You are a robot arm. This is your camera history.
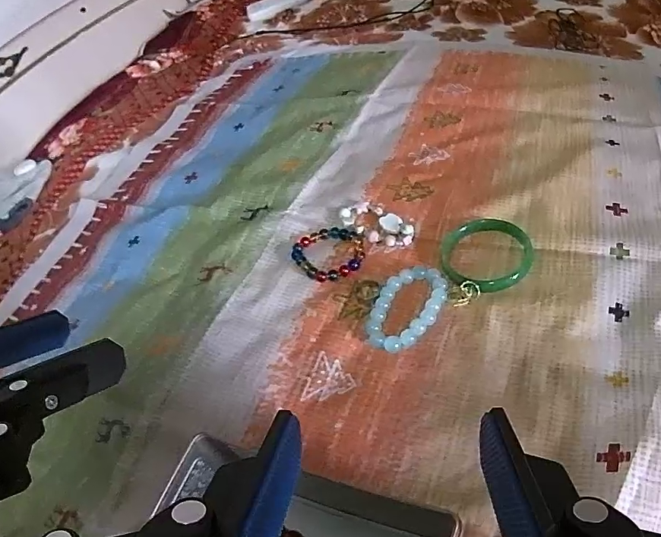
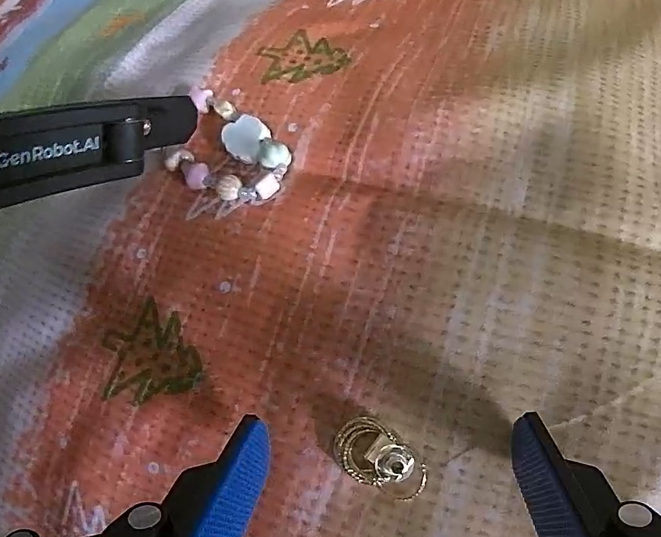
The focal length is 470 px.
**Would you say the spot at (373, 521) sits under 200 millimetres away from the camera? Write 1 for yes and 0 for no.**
1

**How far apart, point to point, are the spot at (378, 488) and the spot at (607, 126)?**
142 millimetres

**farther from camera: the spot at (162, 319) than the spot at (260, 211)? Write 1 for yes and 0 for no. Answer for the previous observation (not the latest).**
0

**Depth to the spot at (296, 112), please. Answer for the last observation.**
172 millimetres

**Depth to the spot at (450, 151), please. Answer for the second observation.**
150 millimetres

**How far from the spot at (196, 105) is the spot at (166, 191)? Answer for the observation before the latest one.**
238 millimetres

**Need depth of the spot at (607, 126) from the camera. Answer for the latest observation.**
140 millimetres

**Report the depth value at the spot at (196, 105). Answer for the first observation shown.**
700 millimetres

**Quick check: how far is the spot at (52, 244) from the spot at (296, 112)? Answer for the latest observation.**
113 millimetres

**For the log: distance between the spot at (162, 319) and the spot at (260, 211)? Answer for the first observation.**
142 millimetres

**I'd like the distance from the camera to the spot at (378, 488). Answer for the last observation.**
111 millimetres

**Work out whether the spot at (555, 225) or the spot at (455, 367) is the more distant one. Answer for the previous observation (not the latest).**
The spot at (555, 225)

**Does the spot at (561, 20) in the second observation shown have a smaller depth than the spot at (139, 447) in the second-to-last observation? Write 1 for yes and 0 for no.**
1

